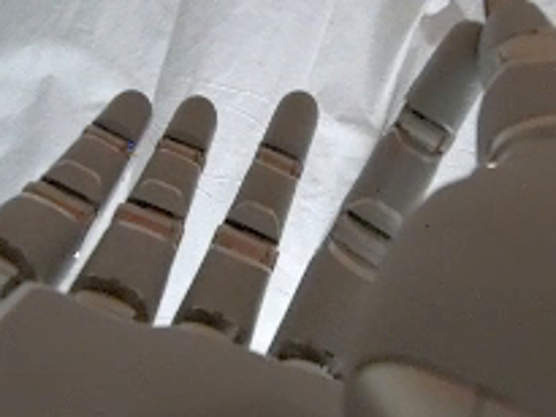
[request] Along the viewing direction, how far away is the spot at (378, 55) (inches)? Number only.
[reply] 30.5
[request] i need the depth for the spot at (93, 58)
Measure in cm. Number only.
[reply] 73.4
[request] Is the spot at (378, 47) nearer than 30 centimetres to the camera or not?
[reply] no
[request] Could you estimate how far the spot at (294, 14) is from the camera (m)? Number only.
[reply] 0.732
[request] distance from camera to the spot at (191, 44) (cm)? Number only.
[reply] 73.5
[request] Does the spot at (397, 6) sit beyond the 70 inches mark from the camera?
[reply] no
